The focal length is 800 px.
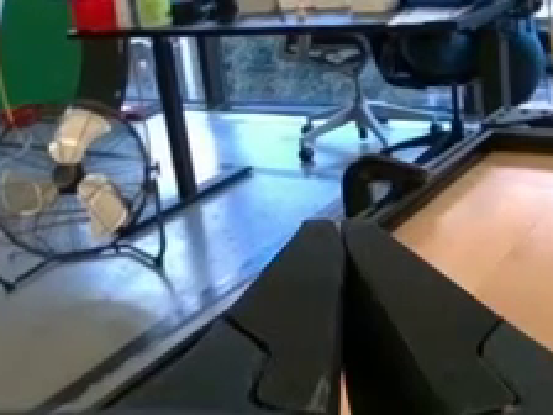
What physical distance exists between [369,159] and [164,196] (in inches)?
99.96

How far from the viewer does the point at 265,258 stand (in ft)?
8.514

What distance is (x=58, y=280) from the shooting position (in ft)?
8.679

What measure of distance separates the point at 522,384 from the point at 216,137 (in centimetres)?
391.4

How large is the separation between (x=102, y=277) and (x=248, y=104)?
1.854 m

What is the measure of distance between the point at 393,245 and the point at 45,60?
3.626 metres

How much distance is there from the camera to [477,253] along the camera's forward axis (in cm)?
60.4

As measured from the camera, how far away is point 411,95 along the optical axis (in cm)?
350.3

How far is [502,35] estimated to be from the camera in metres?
2.298

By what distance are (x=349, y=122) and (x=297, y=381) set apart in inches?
145.68

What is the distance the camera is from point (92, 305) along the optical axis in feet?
7.973

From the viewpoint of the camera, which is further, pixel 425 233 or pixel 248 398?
pixel 425 233

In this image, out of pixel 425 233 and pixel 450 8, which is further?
pixel 450 8

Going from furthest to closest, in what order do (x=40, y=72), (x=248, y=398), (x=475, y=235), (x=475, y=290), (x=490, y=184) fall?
(x=40, y=72) → (x=490, y=184) → (x=475, y=235) → (x=475, y=290) → (x=248, y=398)

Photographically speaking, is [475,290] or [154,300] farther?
[154,300]

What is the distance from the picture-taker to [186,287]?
2453 mm

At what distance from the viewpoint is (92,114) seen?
107.93 inches

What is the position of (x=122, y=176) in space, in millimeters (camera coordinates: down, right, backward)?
(-109, -528, -2728)

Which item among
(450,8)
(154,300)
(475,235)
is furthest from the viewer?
(154,300)

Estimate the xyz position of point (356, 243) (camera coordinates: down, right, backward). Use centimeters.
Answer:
(0.4, 1.0, -9.7)

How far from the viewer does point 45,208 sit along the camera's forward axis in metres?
2.640

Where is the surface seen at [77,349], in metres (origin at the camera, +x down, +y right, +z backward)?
(0.378, -0.538, -2.198)

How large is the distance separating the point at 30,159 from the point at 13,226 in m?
0.241
